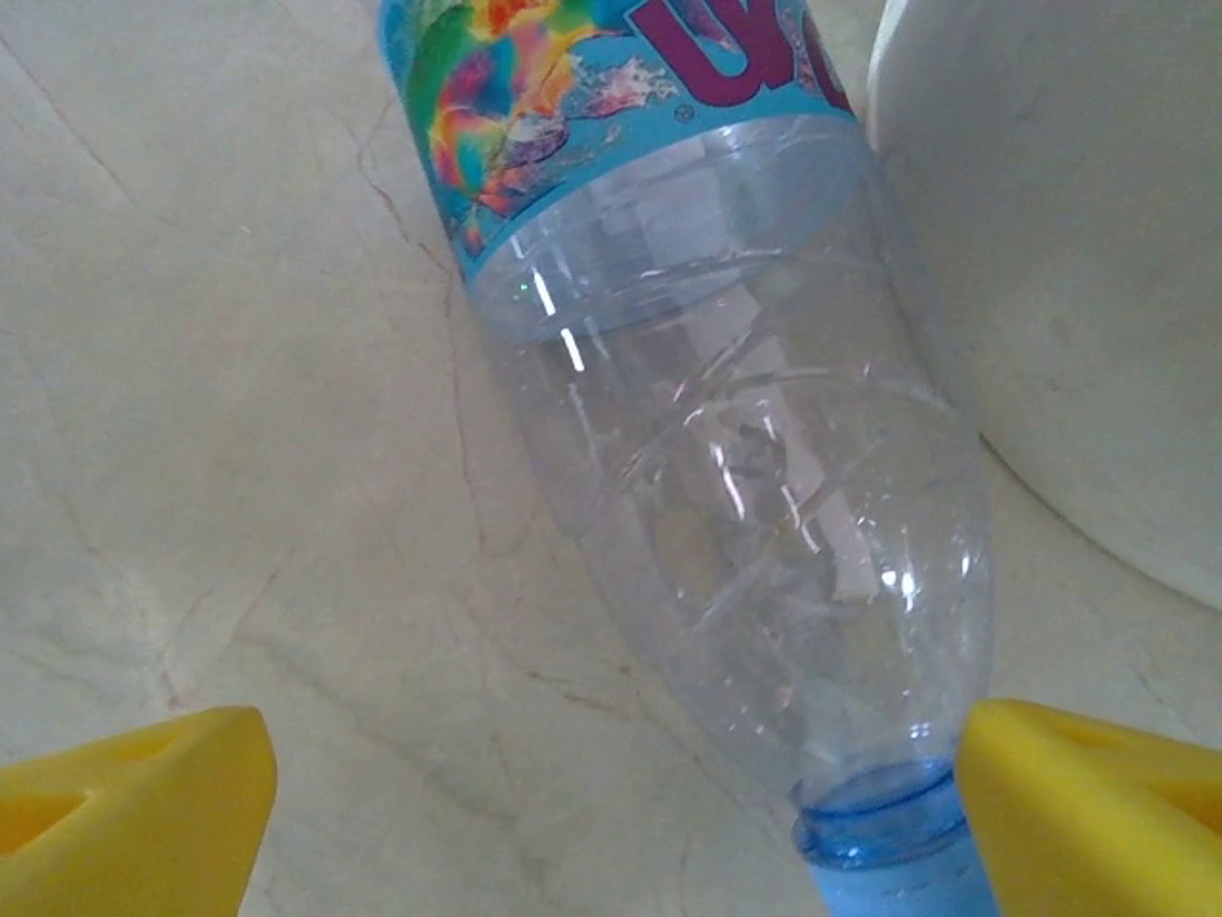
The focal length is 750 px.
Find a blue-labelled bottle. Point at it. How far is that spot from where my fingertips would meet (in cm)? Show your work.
Where the fingertips would meet: pixel (614, 744), depth ≈ 9.3 cm
Blue-labelled bottle: pixel (701, 297), depth ≈ 10.1 cm
Ahead = object depth − fingertip depth = 10.1 − 9.3 = 0.8 cm
Right of the fingertips ≈ 1.2 cm
Down from the fingertips ≈ -5.7 cm
Total distance = √(ahead² + right² + down²) = √(0.8² + 1.2² + (-5.7)²) = 5.9 cm
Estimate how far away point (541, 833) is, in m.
0.145
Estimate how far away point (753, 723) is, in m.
0.113
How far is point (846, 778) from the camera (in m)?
0.112
